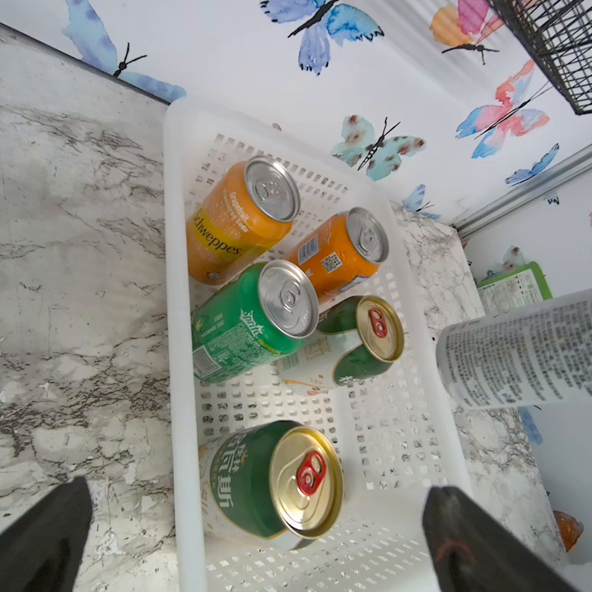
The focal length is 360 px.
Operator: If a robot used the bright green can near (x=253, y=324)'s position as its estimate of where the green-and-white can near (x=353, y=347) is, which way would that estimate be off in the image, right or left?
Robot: left
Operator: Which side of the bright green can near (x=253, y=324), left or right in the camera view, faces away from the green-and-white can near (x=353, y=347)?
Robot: left
